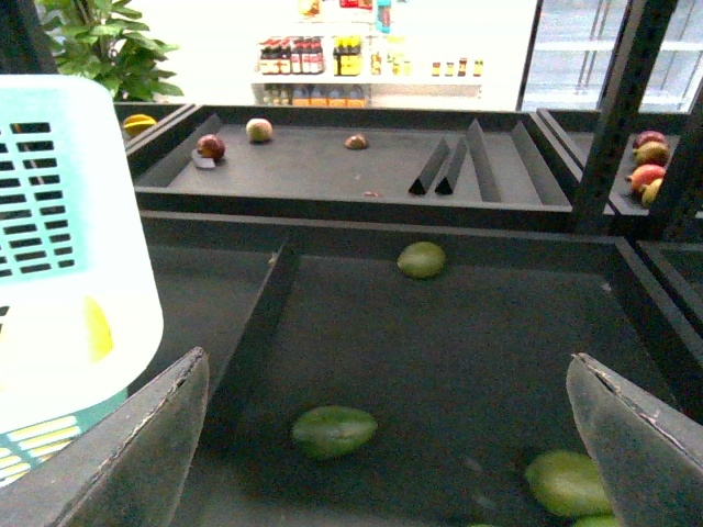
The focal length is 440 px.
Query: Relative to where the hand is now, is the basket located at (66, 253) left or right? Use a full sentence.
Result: To line up with the basket located at (66, 253), the gripper must shift left.
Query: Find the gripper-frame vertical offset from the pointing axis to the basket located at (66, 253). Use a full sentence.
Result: The up/down move of the end effector in its own frame that lines it up with the basket located at (66, 253) is 11.8 centimetres down.
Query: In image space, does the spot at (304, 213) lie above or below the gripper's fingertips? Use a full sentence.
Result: In the picture, the spot at (304, 213) is above the gripper's fingertips.
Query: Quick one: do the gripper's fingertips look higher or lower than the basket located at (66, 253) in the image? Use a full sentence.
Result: In the image, the gripper's fingertips appear lower than the basket located at (66, 253).
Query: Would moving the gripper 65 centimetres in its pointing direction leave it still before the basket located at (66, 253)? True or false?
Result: false
